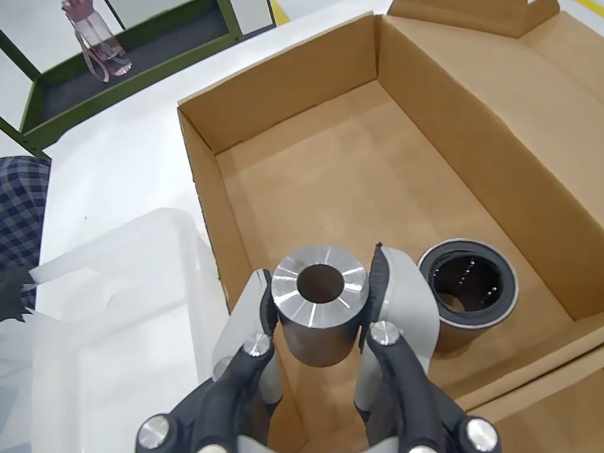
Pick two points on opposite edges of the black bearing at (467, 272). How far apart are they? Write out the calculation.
Real size: about 5.1 cm
Opposite edges: (460, 239), (481, 333)
Size in the image = sqrt((481 - 460)^2 + (333 - 239)^2) = 96 px
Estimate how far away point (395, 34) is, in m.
0.249
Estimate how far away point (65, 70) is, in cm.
82.4
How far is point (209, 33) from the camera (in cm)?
78.1
